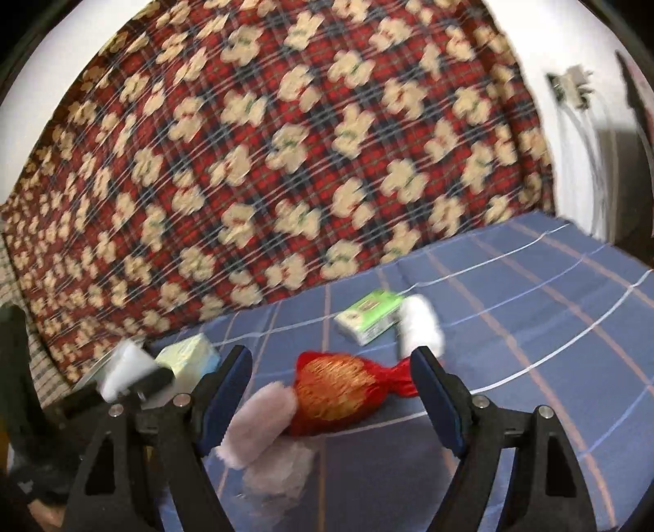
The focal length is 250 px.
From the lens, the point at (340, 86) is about 30.9 centimeters away.
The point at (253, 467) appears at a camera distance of 14.8 centimeters.
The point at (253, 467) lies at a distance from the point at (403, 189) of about 41.5 centimeters.
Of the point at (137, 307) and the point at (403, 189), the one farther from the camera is the point at (137, 307).
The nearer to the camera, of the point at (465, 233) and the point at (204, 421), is the point at (204, 421).
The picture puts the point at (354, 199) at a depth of 39.1 centimeters.
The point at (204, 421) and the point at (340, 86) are 43.4 centimeters apart.
